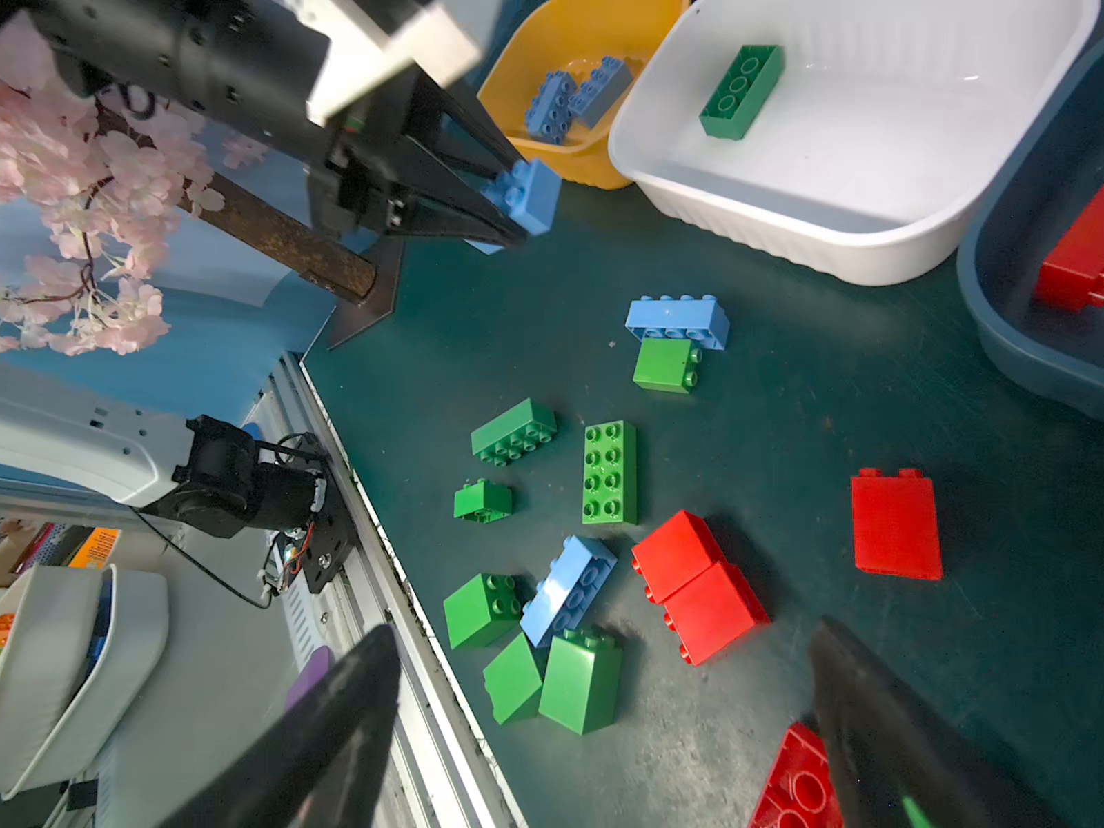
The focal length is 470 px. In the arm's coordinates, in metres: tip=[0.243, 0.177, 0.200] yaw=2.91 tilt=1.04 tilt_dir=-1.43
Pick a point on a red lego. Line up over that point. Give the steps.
Red lego: at (895, 527)
Spot straight below the gripper: (782, 634)
Gap right in the image ≈ 0.060 m
Gap up in the image ≈ 0.040 m
Image right, in the arm's axes = (cos(yaw), sin(yaw)) = (cos(2.91), sin(2.91)) = (-0.973, 0.230)
Image up, in the arm's axes = (-sin(yaw), cos(yaw)) = (-0.230, -0.973)
Move = gap right × image right + gap up × image up = 0.060 × (-0.973, 0.230) + 0.040 × (-0.230, -0.973) = (-0.068, -0.025) m
New position = tip + move = (0.243, 0.177) + (-0.068, -0.025) = (0.175, 0.152) m
Length of the move = √((-0.068)² + (-0.025)²) = 0.072 m
Lined up before moving (within 0.02 m)? 0.072 ≥ 0.02, so no
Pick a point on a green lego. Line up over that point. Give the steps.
Green lego: at (748, 81)
Spot straight below the gripper: (782, 634)
Gap right in the image ≈ 0.044 m (measured parallel to the ground, though from here the point appears left of the landing spot)
Gap up in the image ≈ 0.350 m
Image right, in the arm's axes = (cos(yaw), sin(yaw)) = (cos(2.91), sin(2.91)) = (-0.973, 0.230)
Image up, in the arm's axes = (-sin(yaw), cos(yaw)) = (-0.230, -0.973)
Move = gap right × image right + gap up × image up = 0.044 × (-0.973, 0.230) + 0.350 × (-0.230, -0.973) = (-0.123, -0.330) m
New position = tip + move = (0.243, 0.177) + (-0.123, -0.330) = (0.120, -0.153) m
Length of the move = √((-0.123)² + (-0.330)²) = 0.352 m
Lined up before moving (within 0.02 m)? 0.352 ≥ 0.02, so no
